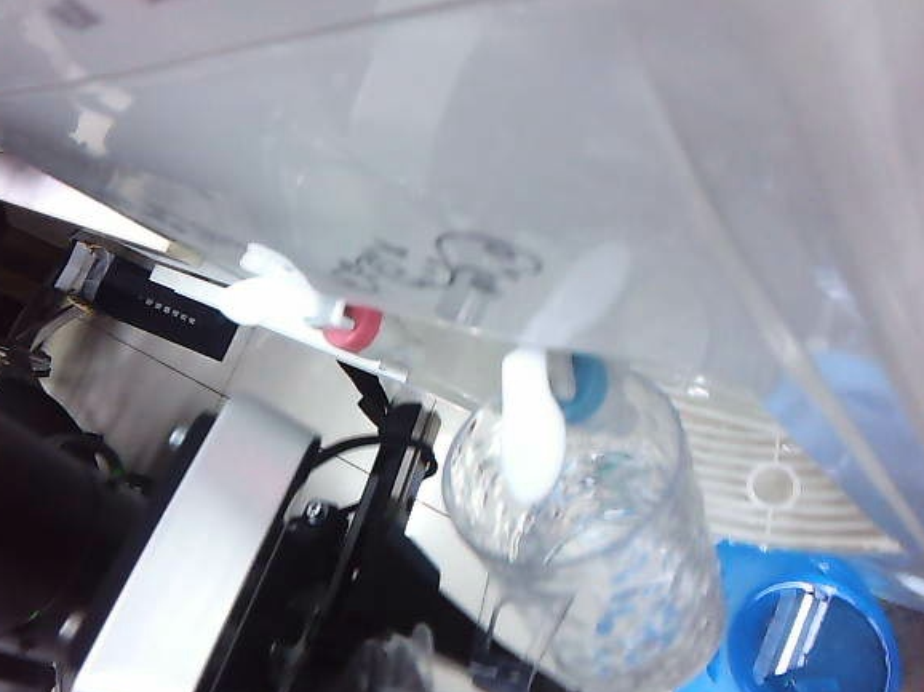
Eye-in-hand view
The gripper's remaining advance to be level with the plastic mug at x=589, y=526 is 8.9 cm.
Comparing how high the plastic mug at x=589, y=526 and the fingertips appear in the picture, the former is higher.
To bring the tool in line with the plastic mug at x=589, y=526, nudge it right.
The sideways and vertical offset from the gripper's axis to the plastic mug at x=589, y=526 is 4.7 cm right and 6.4 cm down.
